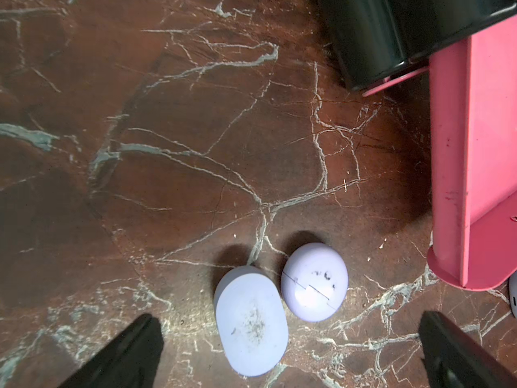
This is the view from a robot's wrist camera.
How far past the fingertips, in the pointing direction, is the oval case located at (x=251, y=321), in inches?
1.7 inches along the approach axis.
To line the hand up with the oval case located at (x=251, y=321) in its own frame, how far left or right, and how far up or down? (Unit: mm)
You'd move 23 millimeters left and 60 millimeters down.
